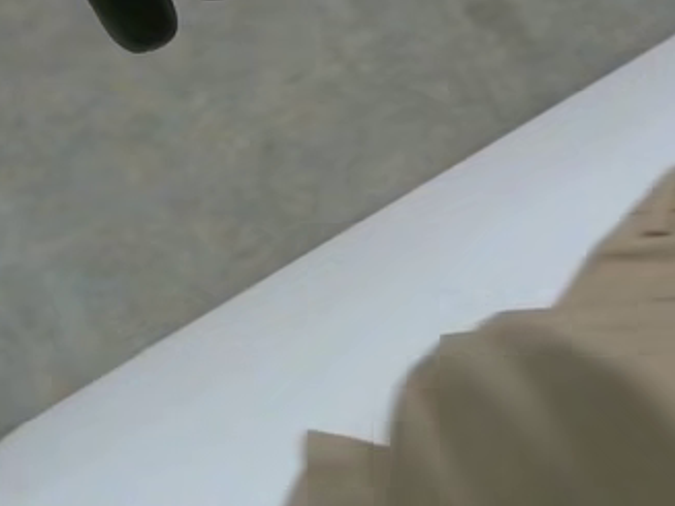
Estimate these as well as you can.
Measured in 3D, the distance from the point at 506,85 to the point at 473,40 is 5.4 centimetres.
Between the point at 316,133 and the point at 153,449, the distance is 29.8 centimetres.
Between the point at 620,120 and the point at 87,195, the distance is 45.6 centimetres.
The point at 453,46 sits 72.4 centimetres from the camera.
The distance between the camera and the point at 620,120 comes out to 65.6 centimetres.
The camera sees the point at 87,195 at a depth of 71.7 centimetres.
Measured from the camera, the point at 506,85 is 74.2 centimetres away.
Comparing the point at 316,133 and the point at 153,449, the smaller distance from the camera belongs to the point at 153,449.
